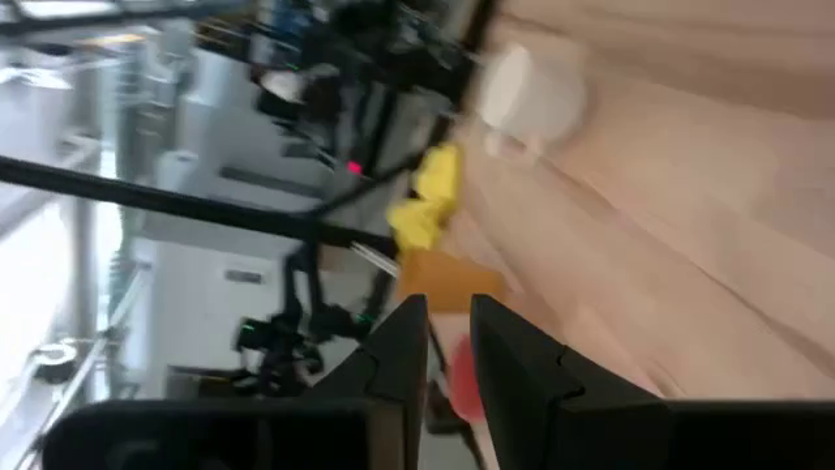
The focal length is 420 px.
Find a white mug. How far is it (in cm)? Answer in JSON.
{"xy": [531, 99], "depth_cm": 43.3}
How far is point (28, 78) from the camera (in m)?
3.236
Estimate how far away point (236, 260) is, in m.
5.123
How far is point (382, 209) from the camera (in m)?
0.979
